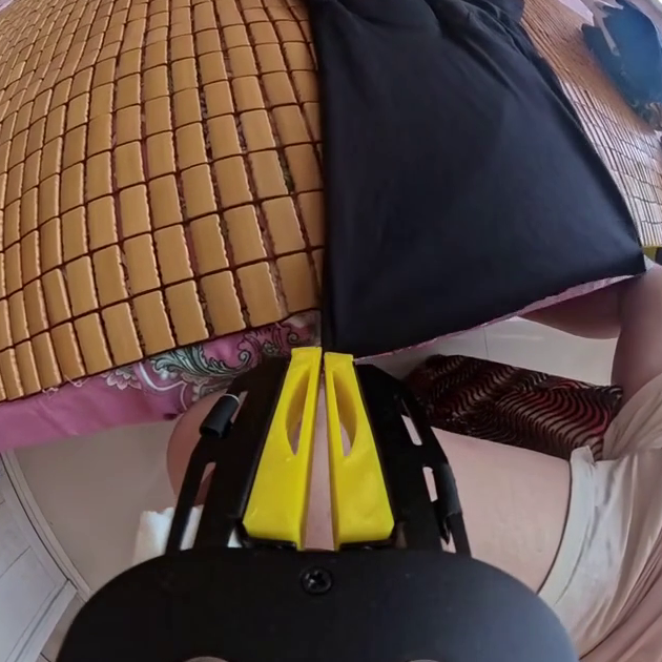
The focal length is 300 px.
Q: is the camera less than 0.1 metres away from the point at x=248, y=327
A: no
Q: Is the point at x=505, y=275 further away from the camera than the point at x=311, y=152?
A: yes
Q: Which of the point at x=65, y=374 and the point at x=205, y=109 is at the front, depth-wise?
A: point at x=65, y=374
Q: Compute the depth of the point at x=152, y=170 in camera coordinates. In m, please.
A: 0.185
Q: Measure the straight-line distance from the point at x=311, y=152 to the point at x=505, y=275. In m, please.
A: 0.197
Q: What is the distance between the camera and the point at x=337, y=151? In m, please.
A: 0.206
